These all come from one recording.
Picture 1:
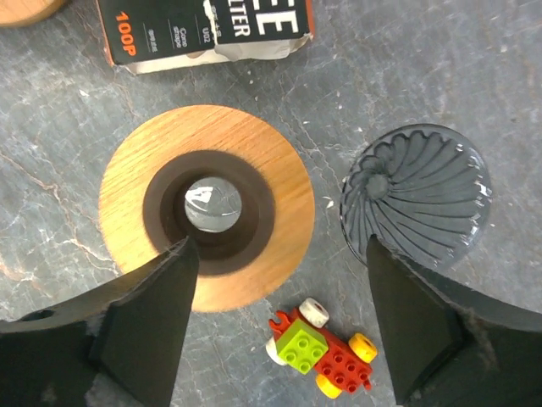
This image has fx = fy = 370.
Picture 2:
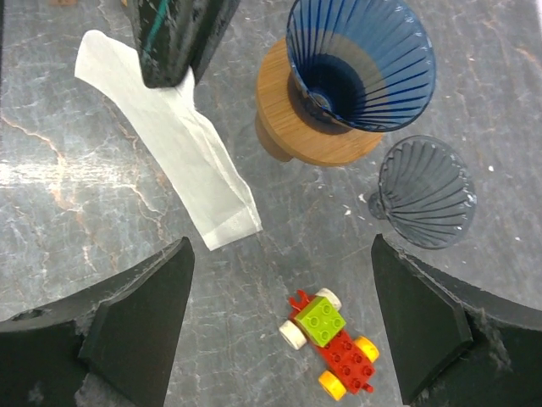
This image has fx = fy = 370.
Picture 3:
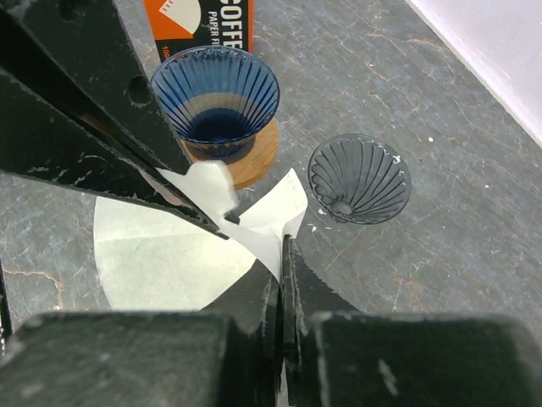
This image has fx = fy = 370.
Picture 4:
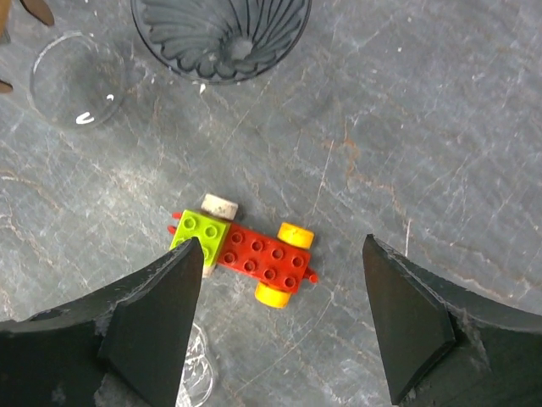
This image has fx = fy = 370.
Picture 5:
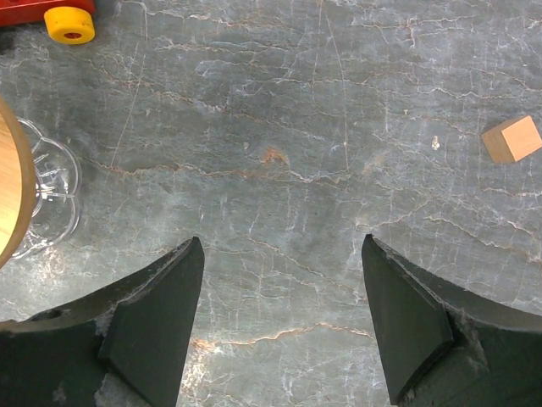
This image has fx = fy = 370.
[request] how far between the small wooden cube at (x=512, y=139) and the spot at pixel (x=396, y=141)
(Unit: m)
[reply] 0.080
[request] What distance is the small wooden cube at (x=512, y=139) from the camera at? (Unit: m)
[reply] 0.253
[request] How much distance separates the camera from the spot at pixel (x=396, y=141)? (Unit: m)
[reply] 0.273
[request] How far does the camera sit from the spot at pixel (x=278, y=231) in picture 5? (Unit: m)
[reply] 0.272
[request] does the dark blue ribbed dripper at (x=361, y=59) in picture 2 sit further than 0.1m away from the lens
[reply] yes
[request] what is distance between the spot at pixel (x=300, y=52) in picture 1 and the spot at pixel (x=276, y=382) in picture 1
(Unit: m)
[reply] 0.311
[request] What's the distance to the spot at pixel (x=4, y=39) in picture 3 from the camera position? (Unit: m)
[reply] 0.080
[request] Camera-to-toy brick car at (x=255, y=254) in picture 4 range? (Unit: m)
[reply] 0.273
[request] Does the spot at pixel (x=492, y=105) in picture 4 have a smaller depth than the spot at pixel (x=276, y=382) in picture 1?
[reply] yes
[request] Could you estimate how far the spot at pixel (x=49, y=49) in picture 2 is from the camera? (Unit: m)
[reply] 0.350
